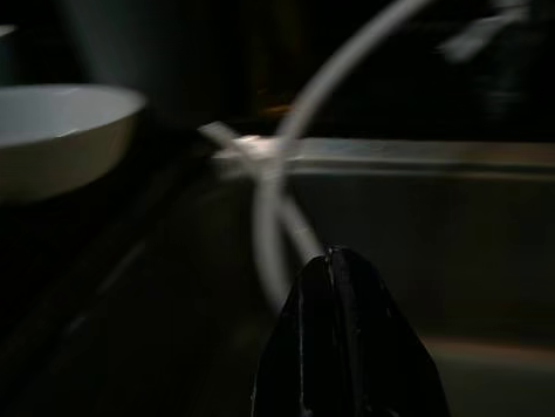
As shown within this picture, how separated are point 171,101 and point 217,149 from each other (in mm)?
56

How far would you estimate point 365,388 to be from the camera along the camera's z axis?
67 mm

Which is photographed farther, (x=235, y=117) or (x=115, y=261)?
(x=235, y=117)

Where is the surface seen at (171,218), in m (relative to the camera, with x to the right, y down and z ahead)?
(-0.082, 0.007, 0.370)

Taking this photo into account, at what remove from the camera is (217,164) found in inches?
16.06

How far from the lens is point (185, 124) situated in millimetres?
405

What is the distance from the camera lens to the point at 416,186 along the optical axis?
37.8cm

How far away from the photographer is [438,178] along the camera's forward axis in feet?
1.212

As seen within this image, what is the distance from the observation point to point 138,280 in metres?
0.332

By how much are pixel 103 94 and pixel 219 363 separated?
0.826 feet

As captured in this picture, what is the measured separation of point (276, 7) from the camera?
37.2 cm

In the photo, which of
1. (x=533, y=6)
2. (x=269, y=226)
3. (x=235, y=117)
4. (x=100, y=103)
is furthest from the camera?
(x=235, y=117)

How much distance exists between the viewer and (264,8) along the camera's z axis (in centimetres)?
37.4

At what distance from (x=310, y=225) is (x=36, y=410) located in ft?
0.798

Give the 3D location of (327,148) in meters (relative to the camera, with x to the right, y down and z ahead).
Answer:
(0.042, -0.051, 0.396)

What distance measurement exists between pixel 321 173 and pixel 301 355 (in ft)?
1.069

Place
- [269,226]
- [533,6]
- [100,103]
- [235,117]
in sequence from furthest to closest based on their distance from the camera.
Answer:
[235,117]
[100,103]
[533,6]
[269,226]

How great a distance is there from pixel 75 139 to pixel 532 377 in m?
0.416

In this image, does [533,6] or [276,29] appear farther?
[276,29]

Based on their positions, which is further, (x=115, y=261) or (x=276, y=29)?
(x=276, y=29)

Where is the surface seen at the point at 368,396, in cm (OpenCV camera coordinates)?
(1.3, 2.6, 6.6)

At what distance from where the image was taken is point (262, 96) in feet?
1.377

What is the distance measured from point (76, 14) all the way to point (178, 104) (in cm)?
10.0
